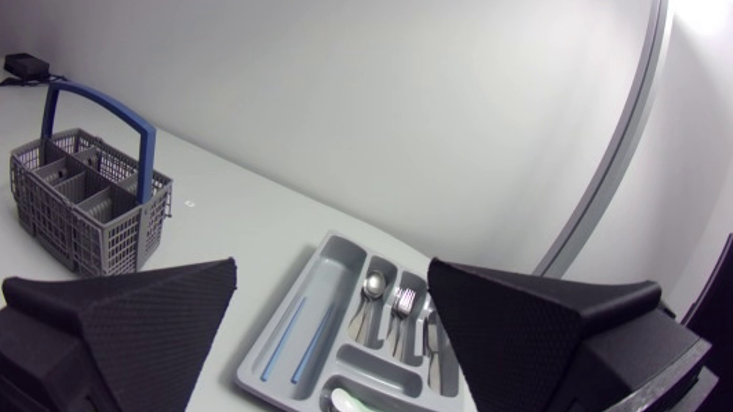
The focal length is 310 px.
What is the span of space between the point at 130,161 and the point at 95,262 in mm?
167

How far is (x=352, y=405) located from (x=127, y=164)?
45.3 centimetres

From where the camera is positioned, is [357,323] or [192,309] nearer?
[192,309]

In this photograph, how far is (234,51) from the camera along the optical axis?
2.201ft

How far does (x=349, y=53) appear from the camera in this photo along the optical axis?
0.681 metres

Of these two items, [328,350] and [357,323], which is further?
[357,323]

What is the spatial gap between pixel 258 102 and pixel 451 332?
2.507 feet

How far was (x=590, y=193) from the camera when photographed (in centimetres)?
58.9

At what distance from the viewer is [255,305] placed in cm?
41.3

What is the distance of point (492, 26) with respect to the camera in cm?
64.7

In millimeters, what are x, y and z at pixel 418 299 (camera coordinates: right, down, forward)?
(99, 176, 565)

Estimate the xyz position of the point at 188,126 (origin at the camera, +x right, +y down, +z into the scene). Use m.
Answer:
(-0.490, -0.218, 0.744)

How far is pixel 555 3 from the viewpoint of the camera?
60.5cm

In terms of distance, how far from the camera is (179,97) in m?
0.711

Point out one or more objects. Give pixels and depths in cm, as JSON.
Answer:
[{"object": "organizer", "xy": [307, 389], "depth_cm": 31.3}]

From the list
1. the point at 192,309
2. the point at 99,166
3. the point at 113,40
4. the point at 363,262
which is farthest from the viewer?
the point at 113,40

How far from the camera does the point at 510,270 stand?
928 mm

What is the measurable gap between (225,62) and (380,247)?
0.611 metres
